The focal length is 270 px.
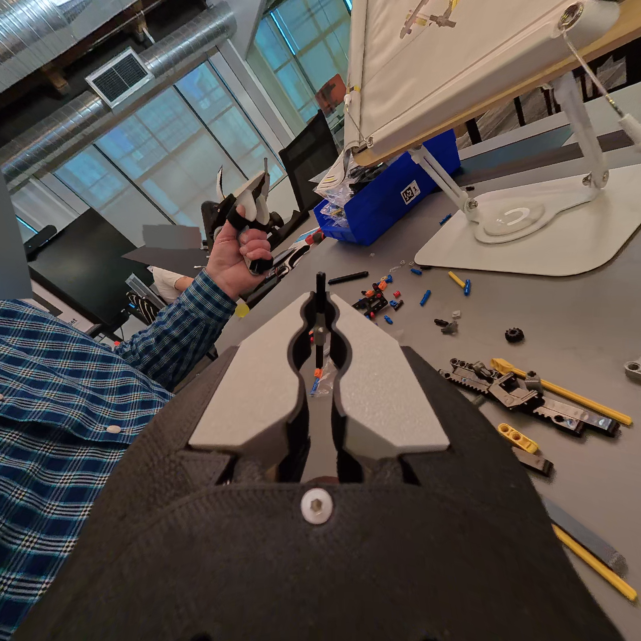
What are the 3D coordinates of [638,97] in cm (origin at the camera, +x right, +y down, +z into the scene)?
(43.0, -30.1, 36.3)

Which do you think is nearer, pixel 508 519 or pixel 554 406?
pixel 508 519

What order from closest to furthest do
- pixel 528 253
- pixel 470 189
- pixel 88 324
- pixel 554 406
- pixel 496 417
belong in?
pixel 554 406 → pixel 496 417 → pixel 528 253 → pixel 470 189 → pixel 88 324

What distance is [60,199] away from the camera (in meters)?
3.716

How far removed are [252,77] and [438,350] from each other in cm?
572.2

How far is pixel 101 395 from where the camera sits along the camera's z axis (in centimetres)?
29.4

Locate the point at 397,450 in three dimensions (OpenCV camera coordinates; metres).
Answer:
(0.018, 0.030, 0.063)

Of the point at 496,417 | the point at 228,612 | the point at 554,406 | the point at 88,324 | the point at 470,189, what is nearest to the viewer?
the point at 228,612

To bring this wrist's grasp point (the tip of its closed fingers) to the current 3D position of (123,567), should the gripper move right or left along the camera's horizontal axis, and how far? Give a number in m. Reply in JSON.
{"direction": "left", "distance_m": 0.031}

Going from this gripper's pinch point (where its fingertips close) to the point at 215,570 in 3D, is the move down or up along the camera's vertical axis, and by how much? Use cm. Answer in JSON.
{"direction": "down", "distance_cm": 5.4}

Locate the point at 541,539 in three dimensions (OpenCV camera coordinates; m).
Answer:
(0.040, 0.040, 0.049)

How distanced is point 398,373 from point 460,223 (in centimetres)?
40.9

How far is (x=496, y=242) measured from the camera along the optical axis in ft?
1.060

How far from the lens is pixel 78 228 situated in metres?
2.990

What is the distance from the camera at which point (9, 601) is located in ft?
0.525

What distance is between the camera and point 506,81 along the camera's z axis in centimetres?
20.5

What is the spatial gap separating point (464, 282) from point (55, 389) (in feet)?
1.476

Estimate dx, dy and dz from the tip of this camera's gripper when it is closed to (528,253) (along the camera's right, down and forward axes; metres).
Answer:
(0.222, -0.056, 0.135)

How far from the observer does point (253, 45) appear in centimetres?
432.2

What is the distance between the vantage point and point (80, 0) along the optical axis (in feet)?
7.127

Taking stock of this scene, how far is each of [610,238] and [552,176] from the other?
175 millimetres

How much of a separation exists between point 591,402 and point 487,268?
18.0 cm

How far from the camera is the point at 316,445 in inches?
11.22

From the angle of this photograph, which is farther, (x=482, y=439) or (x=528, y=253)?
(x=528, y=253)

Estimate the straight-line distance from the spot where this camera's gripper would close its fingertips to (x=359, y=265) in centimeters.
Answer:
40.4

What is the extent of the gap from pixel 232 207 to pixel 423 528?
1.604 ft

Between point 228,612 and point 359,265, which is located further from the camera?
point 359,265
